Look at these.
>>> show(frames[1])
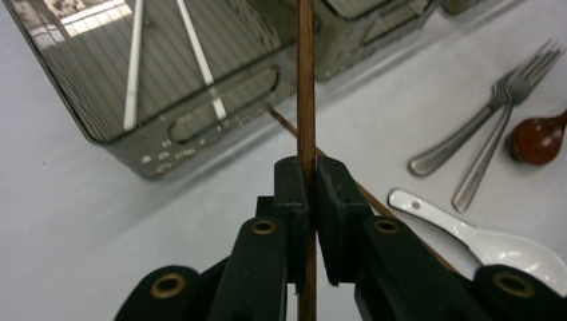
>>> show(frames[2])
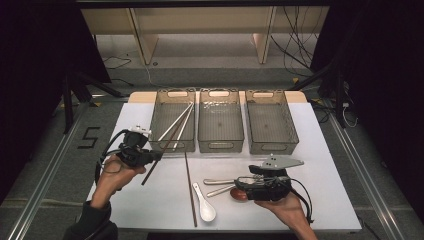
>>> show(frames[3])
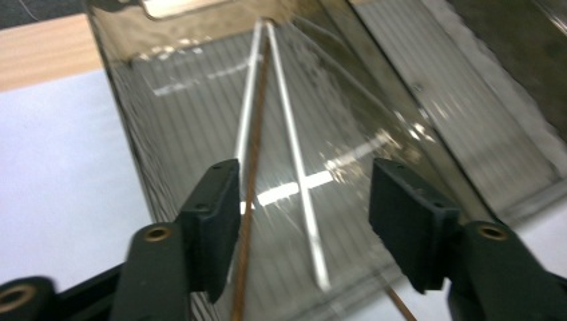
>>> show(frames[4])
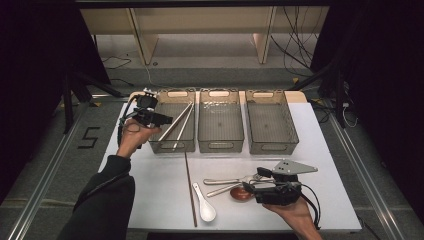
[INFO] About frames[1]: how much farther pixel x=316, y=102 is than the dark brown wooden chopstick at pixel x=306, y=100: 16.5 cm
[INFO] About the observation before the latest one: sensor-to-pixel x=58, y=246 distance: 20.3 cm
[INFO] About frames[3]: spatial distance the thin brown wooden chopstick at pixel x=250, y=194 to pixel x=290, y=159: 4.4 cm
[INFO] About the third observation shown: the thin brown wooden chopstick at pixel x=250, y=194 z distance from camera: 22.7 cm
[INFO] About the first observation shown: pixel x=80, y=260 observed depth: 19.4 cm
